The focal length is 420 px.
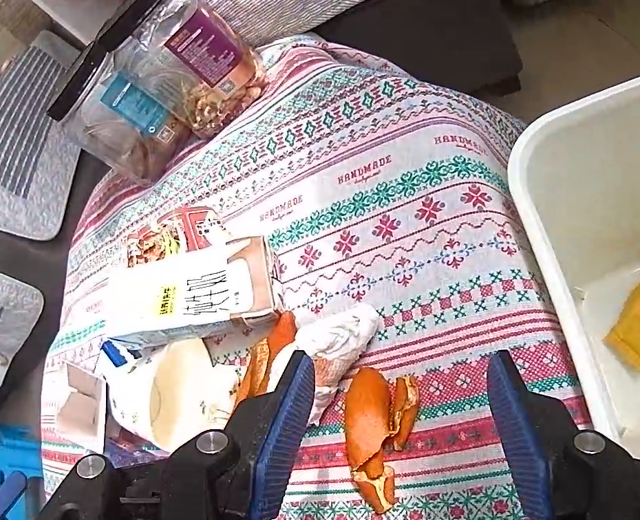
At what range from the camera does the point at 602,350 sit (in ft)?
1.13

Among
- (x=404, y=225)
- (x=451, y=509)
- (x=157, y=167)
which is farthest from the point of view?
(x=157, y=167)

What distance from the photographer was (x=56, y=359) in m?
0.49

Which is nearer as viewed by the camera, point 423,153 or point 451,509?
point 451,509

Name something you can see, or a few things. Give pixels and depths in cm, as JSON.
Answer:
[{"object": "orange peel", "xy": [375, 419], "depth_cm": 19.3}, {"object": "counter", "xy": [437, 192], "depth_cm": 23.8}, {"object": "white bin", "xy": [546, 192], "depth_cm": 23.8}]

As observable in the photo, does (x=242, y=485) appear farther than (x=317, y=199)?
No

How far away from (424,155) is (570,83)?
41.3cm

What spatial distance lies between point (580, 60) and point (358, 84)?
420 mm

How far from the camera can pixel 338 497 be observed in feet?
0.68

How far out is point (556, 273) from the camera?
180 mm

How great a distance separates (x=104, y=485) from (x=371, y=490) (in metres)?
0.15

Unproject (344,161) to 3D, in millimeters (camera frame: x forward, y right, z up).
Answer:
(292, 16, 69)

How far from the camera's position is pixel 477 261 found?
0.683 ft

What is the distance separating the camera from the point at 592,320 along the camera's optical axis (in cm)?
35.8

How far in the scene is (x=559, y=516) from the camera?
0.06 meters

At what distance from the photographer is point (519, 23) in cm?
57.6

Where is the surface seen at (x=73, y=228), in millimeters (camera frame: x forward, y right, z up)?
(907, -605, 72)

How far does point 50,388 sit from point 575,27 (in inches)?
37.29
